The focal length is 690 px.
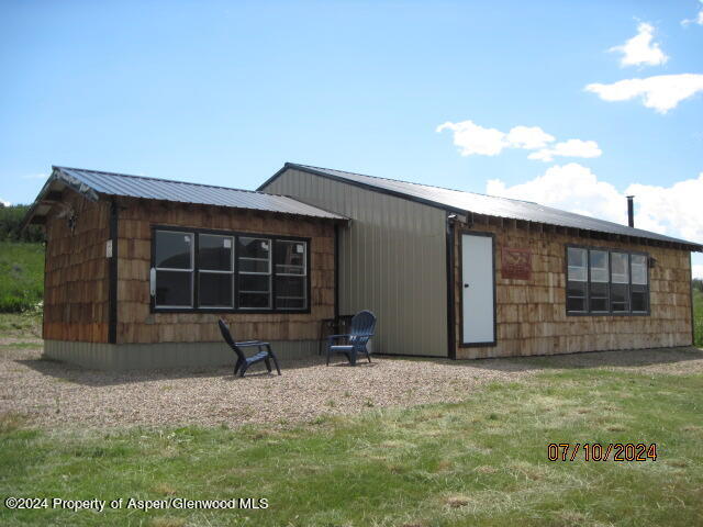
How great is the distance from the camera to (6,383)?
30.6ft

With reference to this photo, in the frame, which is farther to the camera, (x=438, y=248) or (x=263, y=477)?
(x=438, y=248)

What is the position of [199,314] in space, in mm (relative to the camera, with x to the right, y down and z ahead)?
(-2637, 885, 11906)

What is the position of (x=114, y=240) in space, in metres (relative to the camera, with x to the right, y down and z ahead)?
(-3.81, -0.36, 11.05)

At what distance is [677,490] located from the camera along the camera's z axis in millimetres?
4266

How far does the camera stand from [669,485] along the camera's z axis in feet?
14.3

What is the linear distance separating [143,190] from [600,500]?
953cm

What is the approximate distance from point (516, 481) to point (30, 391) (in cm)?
652

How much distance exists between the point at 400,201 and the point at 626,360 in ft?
17.7

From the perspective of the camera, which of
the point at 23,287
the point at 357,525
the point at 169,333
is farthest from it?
the point at 23,287

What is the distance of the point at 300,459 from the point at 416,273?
26.3 feet

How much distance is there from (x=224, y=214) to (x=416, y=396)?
5.88 metres

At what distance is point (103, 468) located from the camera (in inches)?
189

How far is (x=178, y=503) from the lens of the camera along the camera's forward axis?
405 cm

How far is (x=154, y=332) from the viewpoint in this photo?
1134 centimetres

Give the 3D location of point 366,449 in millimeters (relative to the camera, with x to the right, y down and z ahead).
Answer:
(115, 1441, 5316)

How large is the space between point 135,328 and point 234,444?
6.18m

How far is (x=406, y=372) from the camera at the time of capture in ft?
32.7

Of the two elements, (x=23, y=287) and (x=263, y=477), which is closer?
(x=263, y=477)

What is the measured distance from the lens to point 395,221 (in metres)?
13.2

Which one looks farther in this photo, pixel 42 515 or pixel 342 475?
pixel 342 475

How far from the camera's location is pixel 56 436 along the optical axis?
575 cm

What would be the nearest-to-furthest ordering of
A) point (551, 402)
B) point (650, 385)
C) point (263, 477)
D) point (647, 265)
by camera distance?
point (263, 477)
point (551, 402)
point (650, 385)
point (647, 265)
